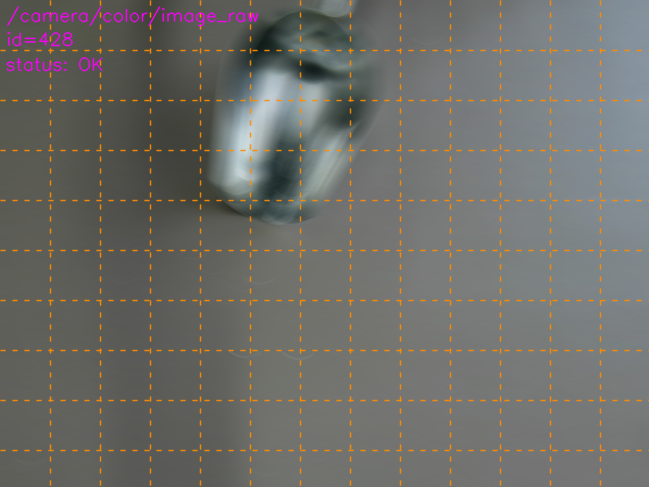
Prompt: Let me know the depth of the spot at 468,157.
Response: As far as I can tell, the spot at 468,157 is 36.0 cm from the camera.

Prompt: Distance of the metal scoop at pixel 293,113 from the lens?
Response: The camera is separated from the metal scoop at pixel 293,113 by 33.1 cm.

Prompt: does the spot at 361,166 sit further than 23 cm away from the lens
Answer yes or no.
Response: yes

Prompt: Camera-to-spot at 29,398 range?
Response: The distance from the camera to the spot at 29,398 is 33.7 cm.

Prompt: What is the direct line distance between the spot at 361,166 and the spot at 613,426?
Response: Straight-line distance, the spot at 361,166 to the spot at 613,426: 27.4 cm.

